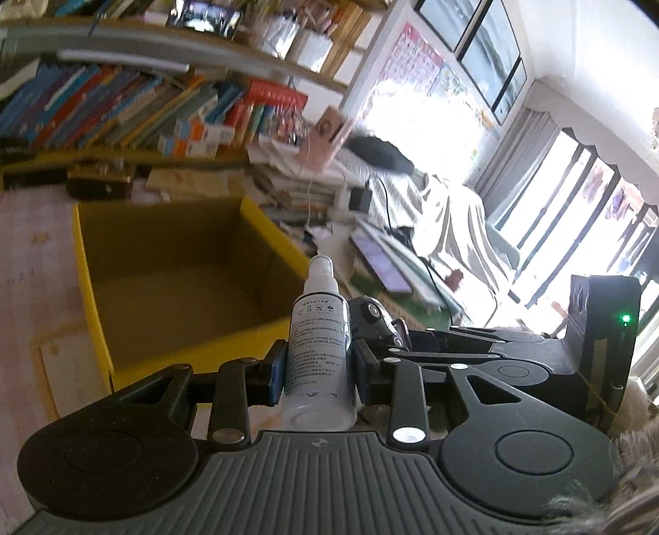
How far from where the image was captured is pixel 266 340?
9.91 inches

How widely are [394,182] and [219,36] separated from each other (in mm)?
1103

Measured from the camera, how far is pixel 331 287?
0.159m

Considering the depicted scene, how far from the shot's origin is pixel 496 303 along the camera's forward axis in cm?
199.2

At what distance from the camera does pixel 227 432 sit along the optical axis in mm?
61

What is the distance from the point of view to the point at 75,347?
9.87 inches

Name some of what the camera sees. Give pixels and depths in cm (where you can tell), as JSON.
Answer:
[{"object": "small white spray bottle", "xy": [319, 350], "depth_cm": 12.3}, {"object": "open yellow cardboard box", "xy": [89, 264]}]

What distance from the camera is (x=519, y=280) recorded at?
3.522 metres

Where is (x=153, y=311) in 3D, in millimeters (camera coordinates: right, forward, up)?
(-205, 343, -47)

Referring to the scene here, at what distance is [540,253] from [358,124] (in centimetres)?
339.0

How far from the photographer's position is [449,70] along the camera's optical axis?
1.450 meters

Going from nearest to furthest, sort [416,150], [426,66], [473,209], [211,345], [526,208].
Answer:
[211,345], [426,66], [416,150], [473,209], [526,208]

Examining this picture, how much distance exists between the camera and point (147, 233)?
0.342 meters

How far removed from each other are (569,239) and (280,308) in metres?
4.201

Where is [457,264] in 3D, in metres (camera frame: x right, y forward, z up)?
(0.995, 2.051, 0.069)

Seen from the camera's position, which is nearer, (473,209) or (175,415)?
(175,415)

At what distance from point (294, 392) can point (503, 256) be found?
133.04 inches

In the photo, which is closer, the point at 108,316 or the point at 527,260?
the point at 108,316
